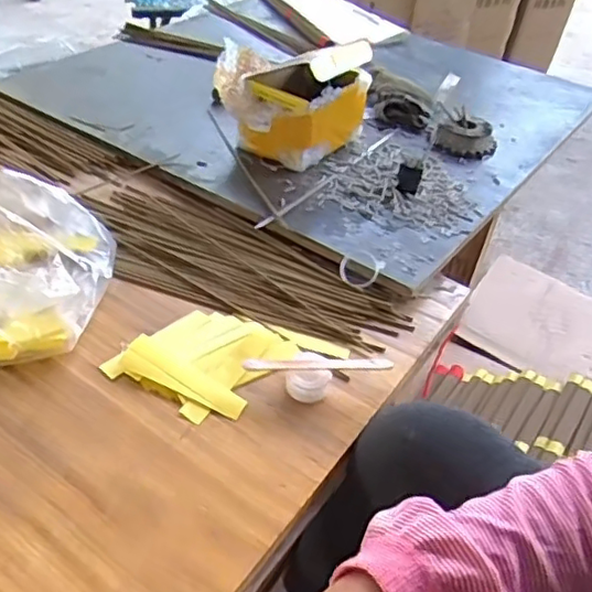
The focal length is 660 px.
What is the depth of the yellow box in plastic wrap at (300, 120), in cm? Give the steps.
Opposite edges: (212, 81), (371, 81)
Actual size ~ 20.3 cm
Size in pixels = 371 - 212 = 159 px
Depth = focal length * actual size / size in pixels = 660 * 20.3 / 159 = 84.3 cm
